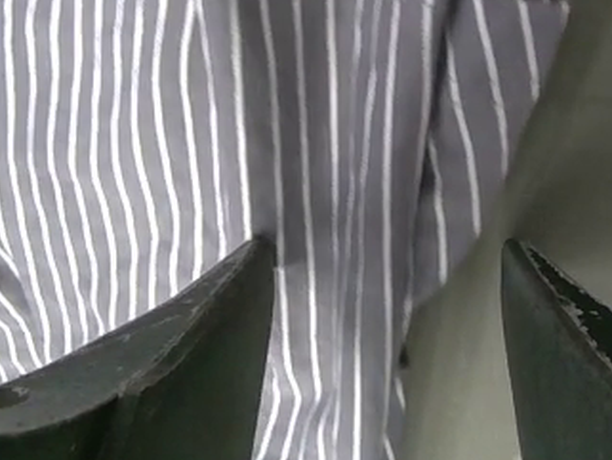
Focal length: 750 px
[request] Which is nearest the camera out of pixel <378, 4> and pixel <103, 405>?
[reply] pixel <103, 405>
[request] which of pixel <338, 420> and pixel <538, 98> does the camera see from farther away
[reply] pixel <338, 420>
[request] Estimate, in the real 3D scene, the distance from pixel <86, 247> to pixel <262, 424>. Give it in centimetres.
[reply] approximately 6.2 cm
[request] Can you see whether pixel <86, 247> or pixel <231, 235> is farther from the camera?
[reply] pixel <86, 247>
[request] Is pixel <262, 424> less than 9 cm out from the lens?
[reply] no
